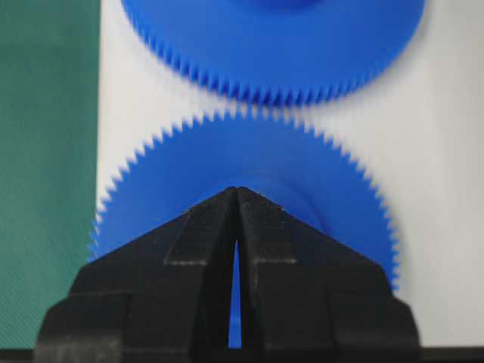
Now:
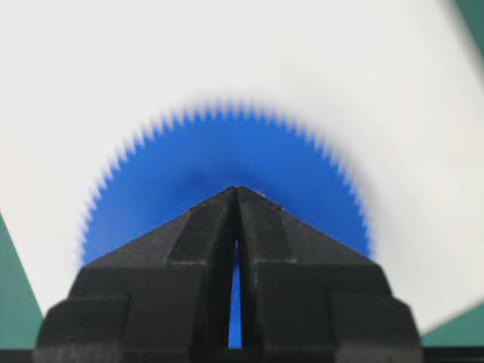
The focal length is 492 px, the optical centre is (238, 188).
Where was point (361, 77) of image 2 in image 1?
out of view
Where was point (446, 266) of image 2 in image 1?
out of view
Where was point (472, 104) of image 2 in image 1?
out of view
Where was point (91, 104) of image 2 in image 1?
out of view
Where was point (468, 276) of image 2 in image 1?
out of view
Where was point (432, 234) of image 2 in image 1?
out of view
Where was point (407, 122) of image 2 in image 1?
out of view
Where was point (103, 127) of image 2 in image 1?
out of view
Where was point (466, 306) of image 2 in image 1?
out of view
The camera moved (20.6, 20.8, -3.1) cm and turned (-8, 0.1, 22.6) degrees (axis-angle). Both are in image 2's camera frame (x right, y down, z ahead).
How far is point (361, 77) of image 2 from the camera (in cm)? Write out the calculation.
Same point in image 1: out of view, so can't triangulate
Depth ≈ 20.3 cm
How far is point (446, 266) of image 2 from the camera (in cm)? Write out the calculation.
Same point in image 1: out of view, so can't triangulate
Depth ≈ 19.9 cm
